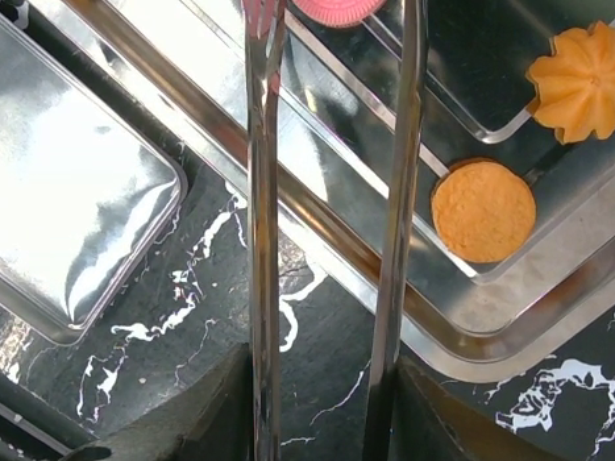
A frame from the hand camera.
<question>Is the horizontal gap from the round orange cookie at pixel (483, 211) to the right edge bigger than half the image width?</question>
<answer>no</answer>
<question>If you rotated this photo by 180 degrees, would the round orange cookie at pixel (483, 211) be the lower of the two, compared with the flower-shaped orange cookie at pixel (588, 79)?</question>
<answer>no</answer>
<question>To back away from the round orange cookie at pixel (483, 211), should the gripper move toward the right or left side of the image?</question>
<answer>left</answer>
